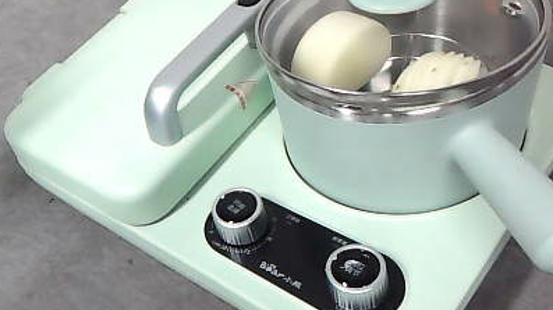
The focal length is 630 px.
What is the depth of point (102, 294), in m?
0.467
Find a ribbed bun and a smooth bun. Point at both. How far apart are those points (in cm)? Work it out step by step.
Ribbed bun: pixel (442, 72), depth ≈ 35.9 cm
Smooth bun: pixel (341, 47), depth ≈ 39.4 cm
Offset across the image ≈ 5.4 cm
Depth offset = 39.4 − 35.9 = 3.5 cm
Straight-line distance = √(offset across the image² + depth offset²) = √(5.4² + 3.5²) = 6.4 cm
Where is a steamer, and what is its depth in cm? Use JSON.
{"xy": [404, 149], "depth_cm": 33.7}
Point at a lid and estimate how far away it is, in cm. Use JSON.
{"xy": [404, 3], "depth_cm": 33.8}
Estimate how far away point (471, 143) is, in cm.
32.4
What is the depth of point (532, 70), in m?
0.328
